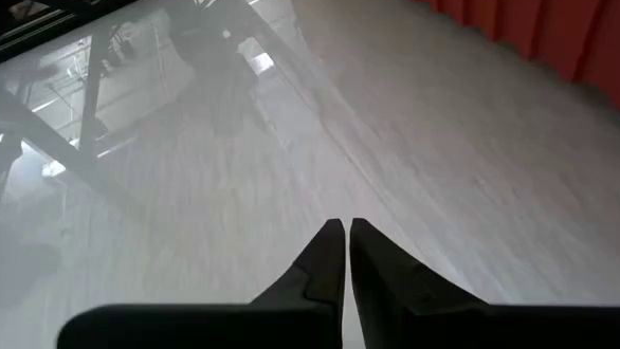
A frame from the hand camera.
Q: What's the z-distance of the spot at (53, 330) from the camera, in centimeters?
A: Roughly 20.1 cm.
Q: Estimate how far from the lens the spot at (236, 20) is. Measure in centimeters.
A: 41.5 cm or so.
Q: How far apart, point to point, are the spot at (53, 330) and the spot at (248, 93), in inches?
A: I'd say 8.6 in.
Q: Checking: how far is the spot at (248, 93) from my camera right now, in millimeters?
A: About 307 mm.
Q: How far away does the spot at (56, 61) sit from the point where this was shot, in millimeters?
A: I'd say 501 mm.
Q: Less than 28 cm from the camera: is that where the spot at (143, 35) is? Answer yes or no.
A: no
